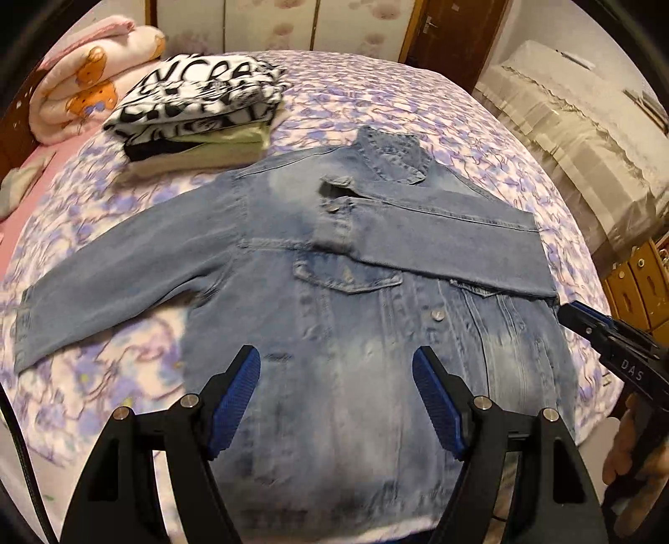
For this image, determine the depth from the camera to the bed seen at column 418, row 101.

Approximately 0.670 m

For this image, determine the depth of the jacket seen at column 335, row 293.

Approximately 0.286 m

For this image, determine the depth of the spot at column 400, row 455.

Approximately 0.206 m

